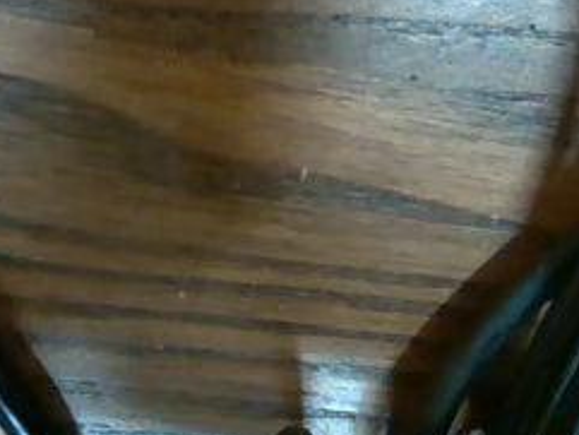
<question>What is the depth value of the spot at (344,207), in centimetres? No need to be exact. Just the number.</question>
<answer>9</answer>
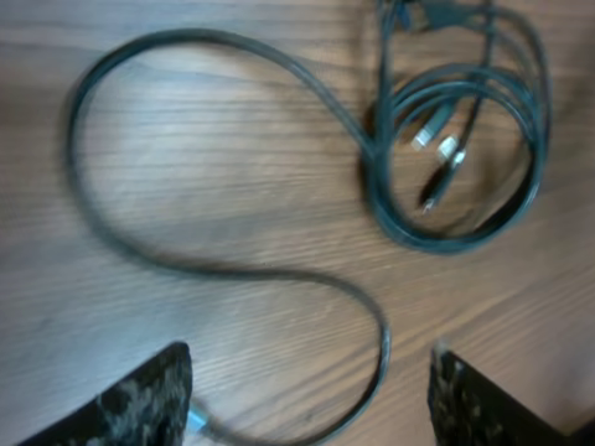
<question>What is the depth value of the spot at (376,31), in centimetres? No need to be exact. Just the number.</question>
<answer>19</answer>
